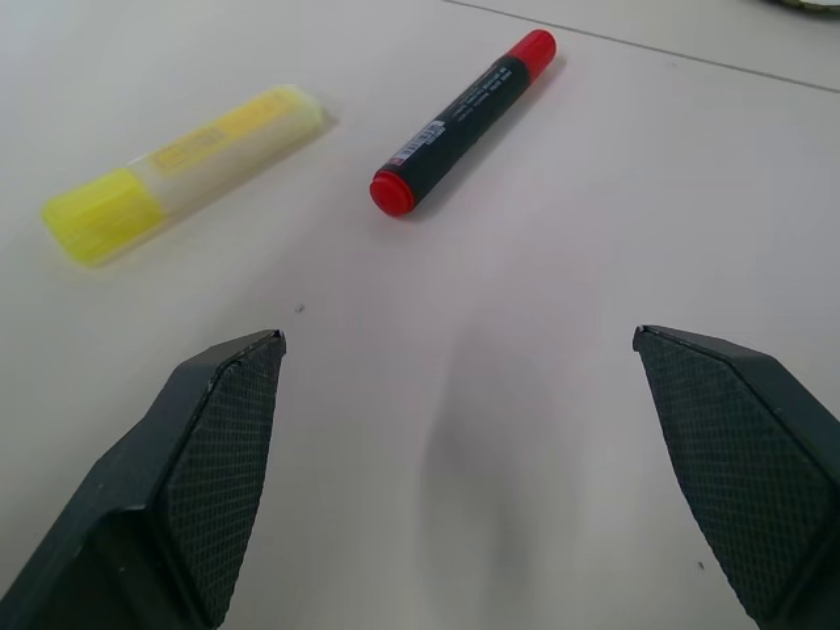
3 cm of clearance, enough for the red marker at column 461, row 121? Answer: yes
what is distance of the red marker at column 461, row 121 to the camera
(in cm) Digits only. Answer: 20.4
